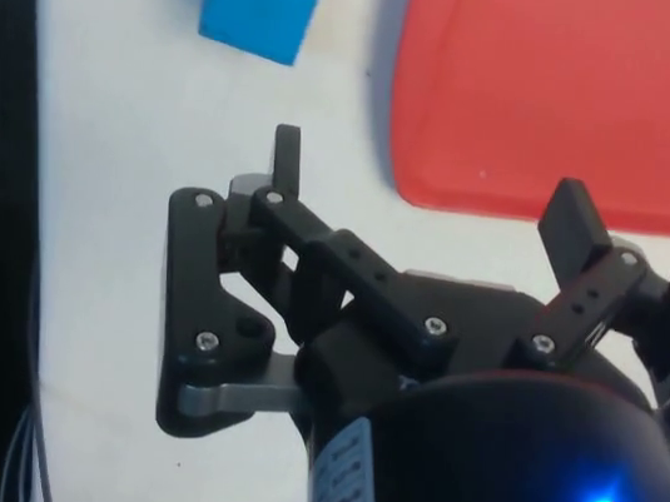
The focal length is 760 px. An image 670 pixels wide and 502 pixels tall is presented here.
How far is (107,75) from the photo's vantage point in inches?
17.33

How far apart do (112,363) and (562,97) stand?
38.0cm

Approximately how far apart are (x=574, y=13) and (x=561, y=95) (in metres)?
0.050

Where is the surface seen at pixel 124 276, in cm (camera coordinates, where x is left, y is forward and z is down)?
(14.9, 53.5, 1.8)

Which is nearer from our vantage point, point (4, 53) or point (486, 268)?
point (486, 268)

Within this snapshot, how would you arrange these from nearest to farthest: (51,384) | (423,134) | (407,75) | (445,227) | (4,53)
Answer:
(407,75)
(423,134)
(445,227)
(51,384)
(4,53)

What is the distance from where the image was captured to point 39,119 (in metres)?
0.450

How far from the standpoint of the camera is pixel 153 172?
1.583 ft

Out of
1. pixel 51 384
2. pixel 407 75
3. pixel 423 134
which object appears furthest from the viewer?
pixel 51 384

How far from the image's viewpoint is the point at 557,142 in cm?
48.4

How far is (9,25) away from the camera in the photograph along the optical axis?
109.8cm

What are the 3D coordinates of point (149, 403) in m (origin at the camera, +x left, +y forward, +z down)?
(0.153, 0.622, 0.126)

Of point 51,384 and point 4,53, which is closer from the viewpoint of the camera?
point 51,384

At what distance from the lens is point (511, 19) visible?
0.433 meters

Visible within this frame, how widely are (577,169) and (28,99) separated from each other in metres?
0.926

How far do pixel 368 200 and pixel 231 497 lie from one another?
35.8 cm

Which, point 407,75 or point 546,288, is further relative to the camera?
point 546,288

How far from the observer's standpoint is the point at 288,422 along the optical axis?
64.9 centimetres

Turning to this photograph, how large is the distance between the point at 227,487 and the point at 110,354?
198mm

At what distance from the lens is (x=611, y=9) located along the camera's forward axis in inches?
17.04

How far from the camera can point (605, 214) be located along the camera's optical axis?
0.521 metres

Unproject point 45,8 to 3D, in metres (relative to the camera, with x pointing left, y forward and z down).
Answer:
(0.156, 0.414, -0.131)

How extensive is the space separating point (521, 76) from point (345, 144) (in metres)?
0.111
